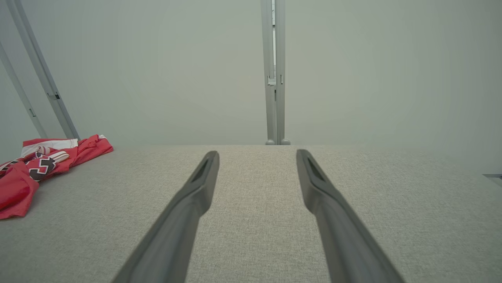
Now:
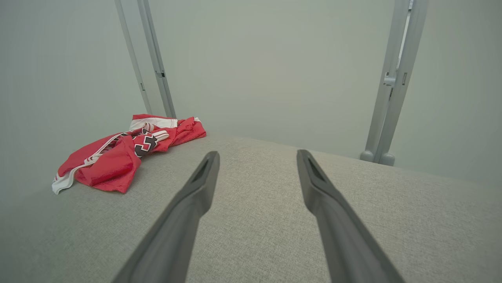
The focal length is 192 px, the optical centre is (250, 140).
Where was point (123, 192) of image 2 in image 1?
[22, 215]
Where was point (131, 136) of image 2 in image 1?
[24, 162]
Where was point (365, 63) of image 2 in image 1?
[251, 69]
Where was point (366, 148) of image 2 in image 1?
[268, 138]
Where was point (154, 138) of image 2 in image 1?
[52, 160]
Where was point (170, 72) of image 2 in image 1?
[64, 93]
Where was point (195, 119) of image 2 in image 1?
[100, 137]
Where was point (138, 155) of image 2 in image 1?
[34, 179]
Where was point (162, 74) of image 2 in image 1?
[56, 96]
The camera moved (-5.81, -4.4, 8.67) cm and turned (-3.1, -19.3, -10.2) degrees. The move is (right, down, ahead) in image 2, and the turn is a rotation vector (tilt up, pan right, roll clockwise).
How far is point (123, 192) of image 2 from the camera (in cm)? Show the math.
In image 1: (22, 215)
Lens distortion: too large to triangulate
Estimated depth ≈ 33.6 cm
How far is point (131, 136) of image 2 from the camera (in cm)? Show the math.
In image 1: (24, 162)
Lens distortion: too large to triangulate
Estimated depth ≈ 45.2 cm
